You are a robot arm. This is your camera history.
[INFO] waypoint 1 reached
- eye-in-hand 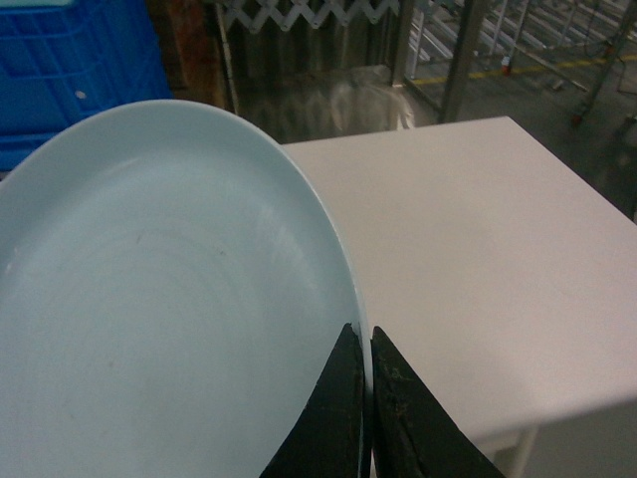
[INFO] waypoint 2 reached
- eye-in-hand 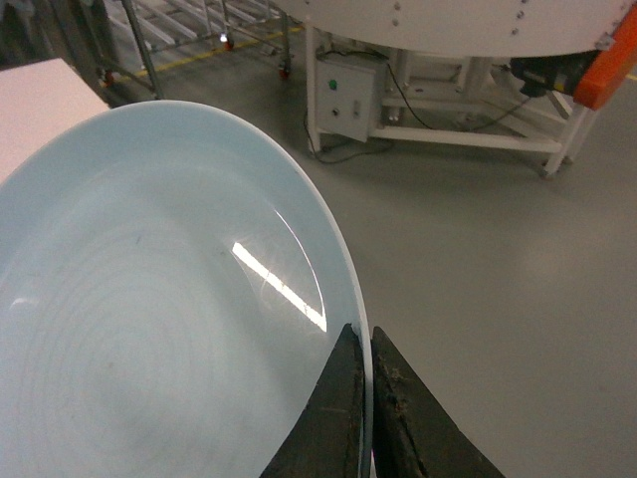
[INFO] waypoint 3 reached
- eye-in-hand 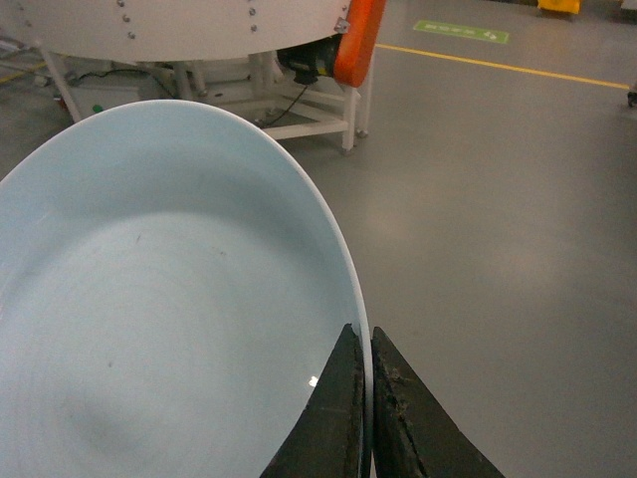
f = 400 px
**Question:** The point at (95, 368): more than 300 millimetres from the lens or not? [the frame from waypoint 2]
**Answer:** no

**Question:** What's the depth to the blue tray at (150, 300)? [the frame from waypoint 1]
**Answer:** approximately 134 millimetres

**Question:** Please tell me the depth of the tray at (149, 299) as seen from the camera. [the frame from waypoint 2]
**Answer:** approximately 136 millimetres

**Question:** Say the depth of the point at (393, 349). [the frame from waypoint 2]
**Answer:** approximately 86 millimetres

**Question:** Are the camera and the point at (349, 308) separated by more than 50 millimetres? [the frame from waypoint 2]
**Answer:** yes

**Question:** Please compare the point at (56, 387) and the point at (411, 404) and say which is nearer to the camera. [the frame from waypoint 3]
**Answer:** the point at (411, 404)

